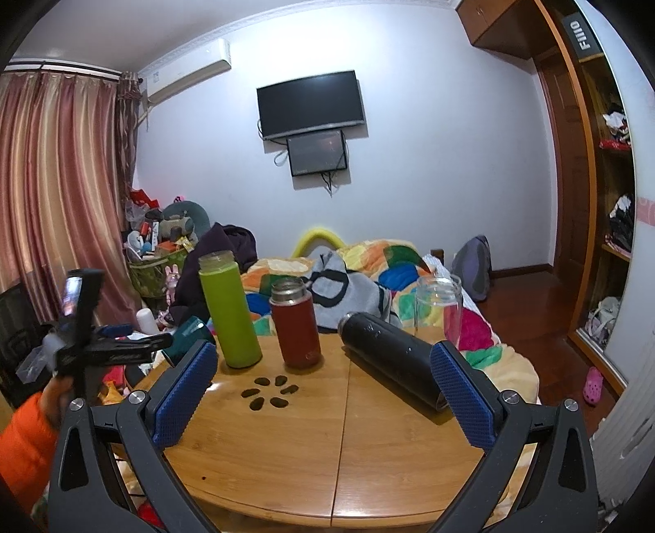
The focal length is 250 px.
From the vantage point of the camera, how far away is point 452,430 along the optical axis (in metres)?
0.203

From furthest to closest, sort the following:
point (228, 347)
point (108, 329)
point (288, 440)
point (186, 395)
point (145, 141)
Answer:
point (145, 141) → point (228, 347) → point (108, 329) → point (288, 440) → point (186, 395)

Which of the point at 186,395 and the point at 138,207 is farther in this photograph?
the point at 138,207

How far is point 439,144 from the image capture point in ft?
5.029

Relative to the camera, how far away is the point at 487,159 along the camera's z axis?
1507 mm

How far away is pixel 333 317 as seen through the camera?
0.584 metres

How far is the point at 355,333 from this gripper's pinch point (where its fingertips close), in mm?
227

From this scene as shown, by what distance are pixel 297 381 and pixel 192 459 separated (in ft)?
0.595

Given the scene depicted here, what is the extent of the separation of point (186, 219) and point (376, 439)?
78.30 inches

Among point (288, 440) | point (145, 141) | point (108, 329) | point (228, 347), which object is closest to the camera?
point (288, 440)

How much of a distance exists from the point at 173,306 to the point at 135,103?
2.132 meters

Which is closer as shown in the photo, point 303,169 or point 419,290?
point 419,290

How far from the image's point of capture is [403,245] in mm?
1019

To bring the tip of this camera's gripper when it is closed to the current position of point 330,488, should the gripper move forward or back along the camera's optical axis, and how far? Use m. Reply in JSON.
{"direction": "forward", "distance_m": 0.036}

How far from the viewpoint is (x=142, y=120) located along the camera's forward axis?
5.412 ft

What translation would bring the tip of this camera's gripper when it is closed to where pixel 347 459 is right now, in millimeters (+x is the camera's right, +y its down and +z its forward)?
(24, 146, 68)

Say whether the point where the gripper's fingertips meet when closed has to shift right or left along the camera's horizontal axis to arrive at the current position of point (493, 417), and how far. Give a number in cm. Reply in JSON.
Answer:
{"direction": "right", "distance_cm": 5.4}

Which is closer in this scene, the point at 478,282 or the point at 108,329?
the point at 108,329

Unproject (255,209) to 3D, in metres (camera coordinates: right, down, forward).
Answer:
(-0.508, -0.489, 1.869)

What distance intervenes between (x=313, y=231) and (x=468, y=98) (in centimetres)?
166.1

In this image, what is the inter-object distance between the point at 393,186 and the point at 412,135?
1.365ft

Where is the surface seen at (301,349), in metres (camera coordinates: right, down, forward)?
(-0.028, 0.108, 0.347)

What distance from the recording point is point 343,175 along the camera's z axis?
171.1 centimetres

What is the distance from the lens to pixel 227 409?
27.9 centimetres

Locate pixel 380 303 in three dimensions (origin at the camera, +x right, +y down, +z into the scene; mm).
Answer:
(146, 77, 619)

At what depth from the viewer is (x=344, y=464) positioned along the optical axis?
0.630ft

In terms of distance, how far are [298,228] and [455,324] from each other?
1686 millimetres
